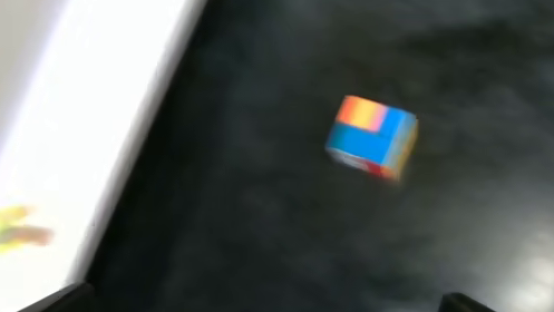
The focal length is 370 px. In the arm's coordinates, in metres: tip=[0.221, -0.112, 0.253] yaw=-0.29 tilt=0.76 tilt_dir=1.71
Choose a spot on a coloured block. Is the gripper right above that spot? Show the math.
Coloured block: pixel (372, 135)
Spot straight below the gripper: (375, 262)
Gap right in the picture ≈ 0.005 m
Gap up in the picture ≈ 0.107 m
Picture right, in the arm's axes = (cos(yaw), sin(yaw)) = (cos(-0.29), sin(-0.29)) = (0.958, -0.286)
Picture up, in the arm's axes = (-sin(yaw), cos(yaw)) = (0.286, 0.958)
Move = gap right × picture right + gap up × picture up = 0.005 × (0.958, -0.286) + 0.107 × (0.286, 0.958) = (0.035, 0.101) m
Goal = tip + move = (0.221, -0.112) + (0.035, 0.101) = (0.256, -0.011) m
Distance to move = √(0.035² + 0.101²) = 0.107 m
Lined up (within 0.02 m)? 0.107 ≥ 0.02, so no
